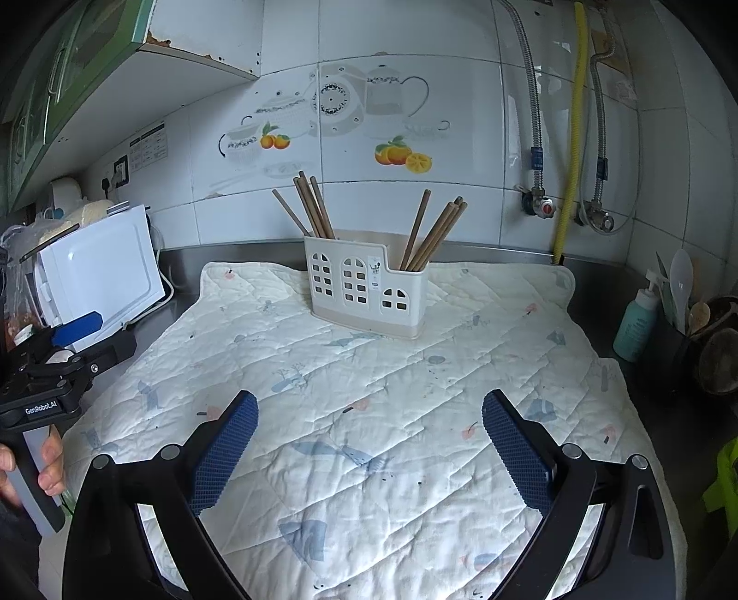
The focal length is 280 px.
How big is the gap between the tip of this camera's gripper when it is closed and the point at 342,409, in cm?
19.2

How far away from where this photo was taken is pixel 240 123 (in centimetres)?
43.7

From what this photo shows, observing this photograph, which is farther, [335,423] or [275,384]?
[275,384]

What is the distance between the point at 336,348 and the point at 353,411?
0.123 m

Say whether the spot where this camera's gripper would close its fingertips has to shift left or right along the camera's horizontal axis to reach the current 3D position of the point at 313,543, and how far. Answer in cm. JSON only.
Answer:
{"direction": "left", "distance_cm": 4.5}

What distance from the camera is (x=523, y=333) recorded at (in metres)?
0.422

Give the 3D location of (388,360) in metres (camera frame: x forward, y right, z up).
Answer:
(0.382, 0.028, -0.062)

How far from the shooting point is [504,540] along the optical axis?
0.513 ft

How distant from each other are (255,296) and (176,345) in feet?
0.653

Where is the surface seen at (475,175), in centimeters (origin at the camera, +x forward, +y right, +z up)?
(43.1, 18.8, 24.4)

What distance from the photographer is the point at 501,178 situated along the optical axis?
0.423 metres

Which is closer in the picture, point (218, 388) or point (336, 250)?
point (218, 388)

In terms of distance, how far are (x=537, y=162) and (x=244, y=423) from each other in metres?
0.518

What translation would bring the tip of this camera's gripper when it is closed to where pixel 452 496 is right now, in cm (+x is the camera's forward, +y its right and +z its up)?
(7.5, 7.3, -12.3)

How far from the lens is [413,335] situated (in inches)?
16.80

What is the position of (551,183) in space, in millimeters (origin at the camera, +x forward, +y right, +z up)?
(399, 335, 239)

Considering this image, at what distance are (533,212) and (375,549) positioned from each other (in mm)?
538

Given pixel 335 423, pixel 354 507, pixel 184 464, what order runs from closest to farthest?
pixel 184 464
pixel 354 507
pixel 335 423

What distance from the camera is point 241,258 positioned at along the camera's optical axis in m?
0.568

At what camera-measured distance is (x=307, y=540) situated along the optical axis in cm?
17.2

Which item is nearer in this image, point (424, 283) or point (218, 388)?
point (218, 388)

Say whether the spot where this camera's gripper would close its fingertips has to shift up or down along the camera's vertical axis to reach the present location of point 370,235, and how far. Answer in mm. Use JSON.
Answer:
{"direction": "up", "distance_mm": 163}

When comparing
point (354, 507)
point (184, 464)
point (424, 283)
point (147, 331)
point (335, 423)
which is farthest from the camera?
point (147, 331)

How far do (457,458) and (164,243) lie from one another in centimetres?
80.3

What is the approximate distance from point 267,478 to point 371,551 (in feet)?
0.387

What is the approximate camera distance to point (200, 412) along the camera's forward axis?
28.9 centimetres

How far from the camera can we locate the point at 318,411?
0.993 ft
